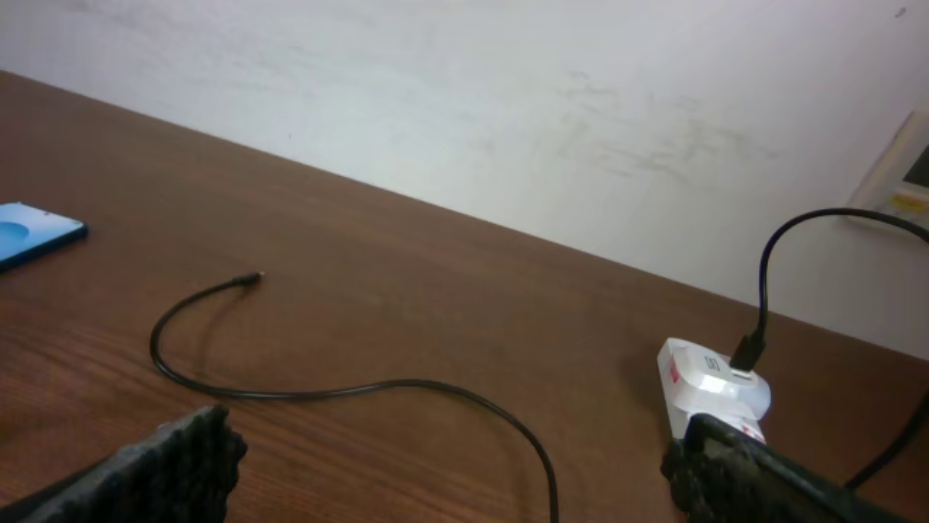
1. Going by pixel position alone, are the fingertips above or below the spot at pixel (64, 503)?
above
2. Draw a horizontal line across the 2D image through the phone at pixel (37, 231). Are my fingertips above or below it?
below
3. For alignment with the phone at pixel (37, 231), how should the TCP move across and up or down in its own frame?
343 mm to the left, 64 mm down
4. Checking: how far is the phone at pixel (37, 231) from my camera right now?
376 mm
